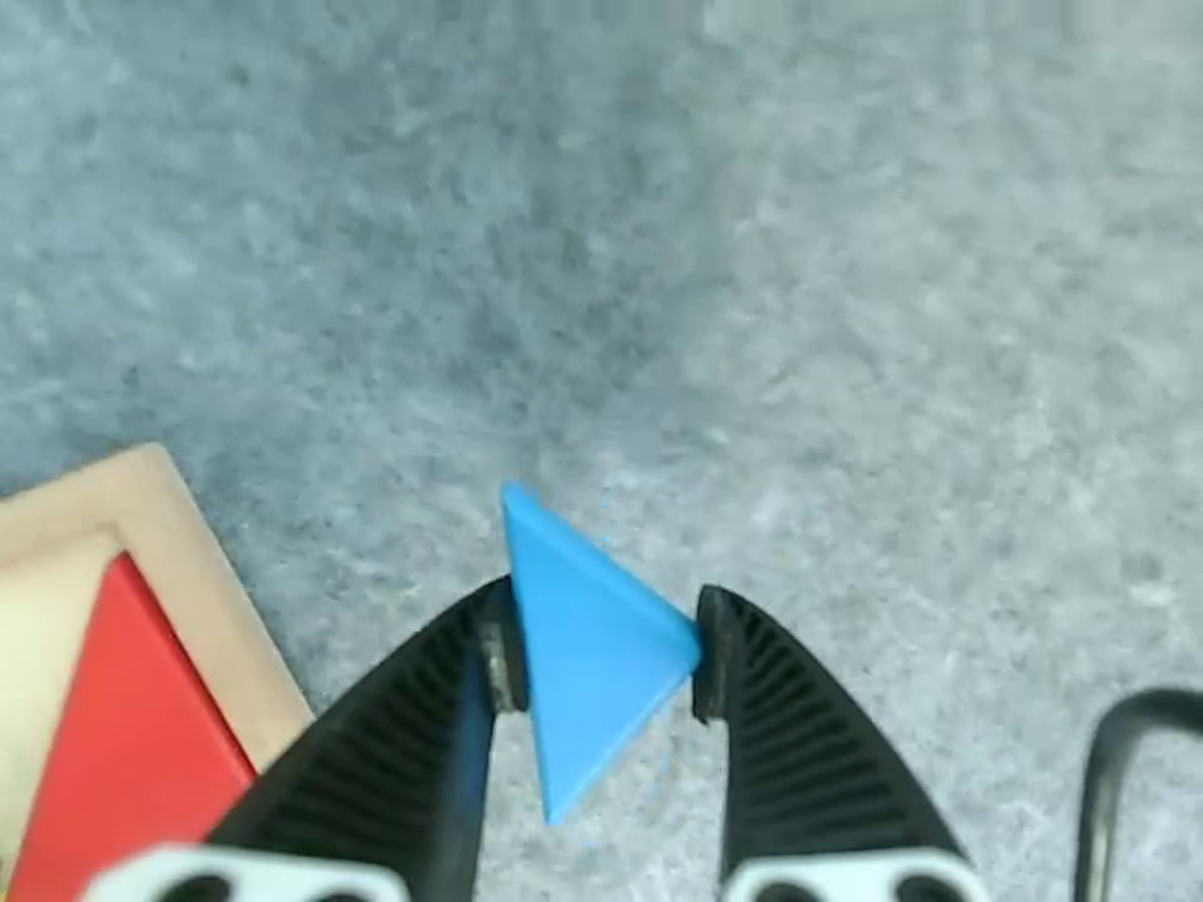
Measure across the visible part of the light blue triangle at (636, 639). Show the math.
Actual span ≈ 2.3 cm
Endpoints: (525, 654), (697, 631)
Apparent span = √((697 − 525)² + (654 − 631)²) = 174 px
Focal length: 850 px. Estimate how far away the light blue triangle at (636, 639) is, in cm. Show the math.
Depth = focal length × actual span / apparent span = 850 × 2.3 / 174 = 11.2 cm
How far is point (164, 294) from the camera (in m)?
0.141
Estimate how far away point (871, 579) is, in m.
0.167
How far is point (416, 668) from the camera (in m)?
0.102
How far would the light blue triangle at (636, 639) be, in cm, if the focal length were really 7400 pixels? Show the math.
Depth = focal length × actual span / apparent span = 7400 × 2.3 / 174 = 97.8 cm
